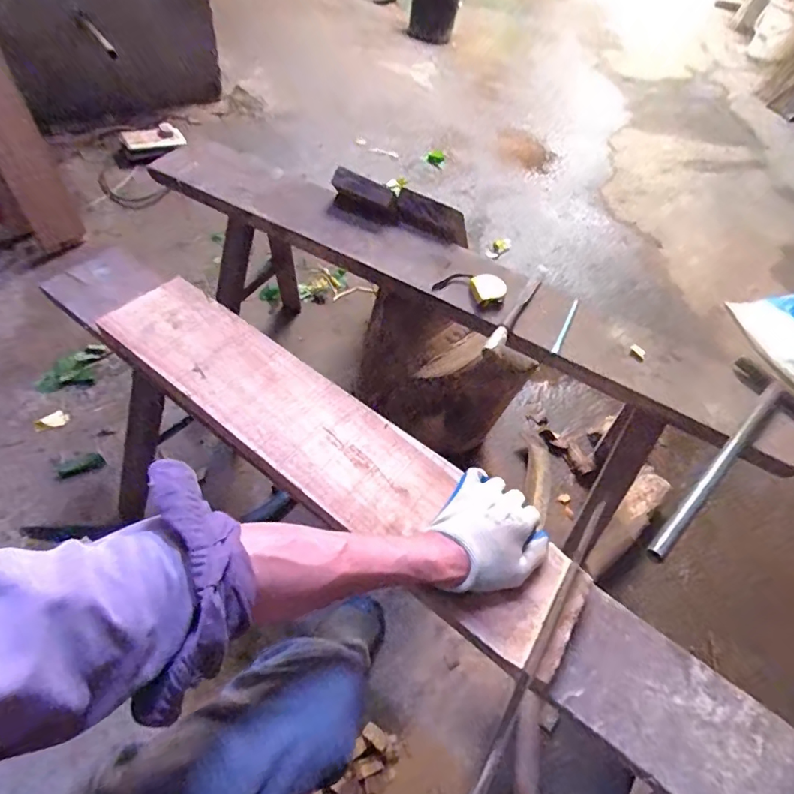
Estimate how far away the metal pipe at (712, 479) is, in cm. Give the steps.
Edge pixels: (789, 393), (647, 551)
True size: about 29.1 cm
Size in pixels = sqrt((789 - 647)^2 + (551 - 393)^2) = 212 px
Focal length: about 490 px
Depth = focal length * true size / size in pixels = 490 * 29.1 / 212 = 67.3 cm
